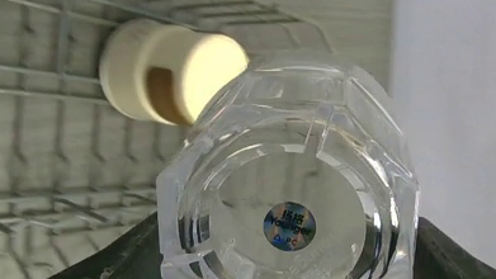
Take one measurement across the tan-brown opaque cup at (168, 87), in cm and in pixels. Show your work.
True span ~ 6.6 cm
Endpoints: (161, 122), (181, 27)
Span in the image = sqrt((181 - 161)**2 + (122 - 27)**2) = 97 px
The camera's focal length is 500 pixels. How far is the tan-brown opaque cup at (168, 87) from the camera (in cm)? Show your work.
Depth = focal length * true span / span in the image = 500 * 6.6 / 97 = 34.0 cm
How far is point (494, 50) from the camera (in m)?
0.720
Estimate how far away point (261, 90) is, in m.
0.126
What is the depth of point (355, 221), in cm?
11.9
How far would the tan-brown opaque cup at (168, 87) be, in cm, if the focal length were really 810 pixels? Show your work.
Depth = focal length * true span / span in the image = 810 * 6.6 / 97 = 55.1 cm
